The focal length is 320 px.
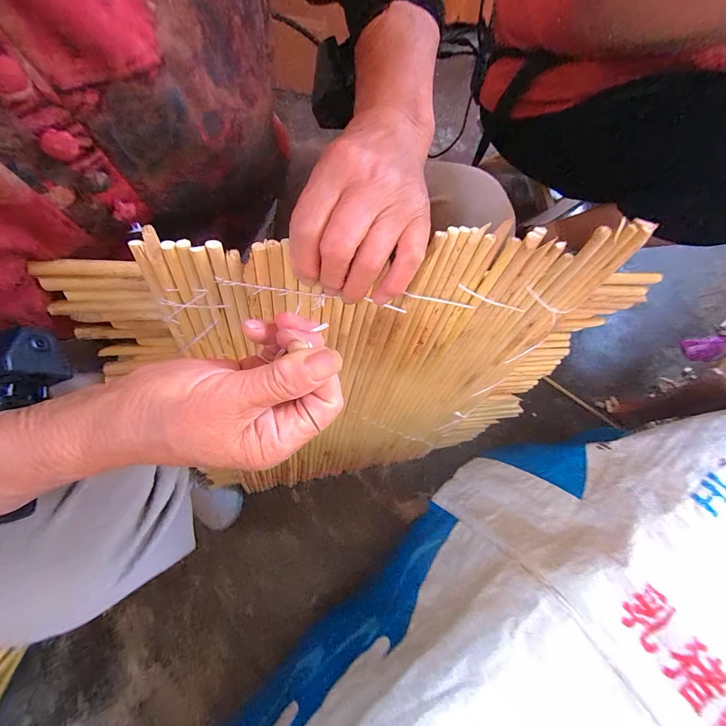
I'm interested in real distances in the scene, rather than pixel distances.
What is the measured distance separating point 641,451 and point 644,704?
0.673 ft

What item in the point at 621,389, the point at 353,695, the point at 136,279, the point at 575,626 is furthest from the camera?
the point at 621,389

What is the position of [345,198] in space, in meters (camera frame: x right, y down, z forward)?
(-0.009, -0.087, 0.169)

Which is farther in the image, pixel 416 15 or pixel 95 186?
pixel 416 15

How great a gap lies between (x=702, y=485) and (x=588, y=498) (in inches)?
3.65

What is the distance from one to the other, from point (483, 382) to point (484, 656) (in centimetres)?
24.1

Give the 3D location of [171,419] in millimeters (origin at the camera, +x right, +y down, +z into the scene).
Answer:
(-81, 24, 136)

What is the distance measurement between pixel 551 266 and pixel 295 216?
0.179 metres

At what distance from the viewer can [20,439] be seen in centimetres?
13.8

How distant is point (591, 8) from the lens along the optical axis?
39.7 cm

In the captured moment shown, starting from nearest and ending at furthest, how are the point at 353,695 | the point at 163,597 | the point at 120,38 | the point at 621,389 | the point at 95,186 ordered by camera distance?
1. the point at 120,38
2. the point at 95,186
3. the point at 353,695
4. the point at 163,597
5. the point at 621,389

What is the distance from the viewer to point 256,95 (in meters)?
0.198

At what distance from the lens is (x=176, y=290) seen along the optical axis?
0.203m

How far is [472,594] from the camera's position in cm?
31.2

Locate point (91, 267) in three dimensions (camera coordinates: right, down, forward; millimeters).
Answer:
(-160, -57, 190)

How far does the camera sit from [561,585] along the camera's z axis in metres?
0.281

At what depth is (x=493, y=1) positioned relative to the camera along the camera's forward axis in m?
0.511

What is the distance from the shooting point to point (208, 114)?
0.173 meters

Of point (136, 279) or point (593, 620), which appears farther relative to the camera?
point (593, 620)

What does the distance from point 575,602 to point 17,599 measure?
407 mm

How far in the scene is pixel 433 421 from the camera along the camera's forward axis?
0.435 m

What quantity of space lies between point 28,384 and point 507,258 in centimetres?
29.6

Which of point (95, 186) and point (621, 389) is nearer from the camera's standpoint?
point (95, 186)
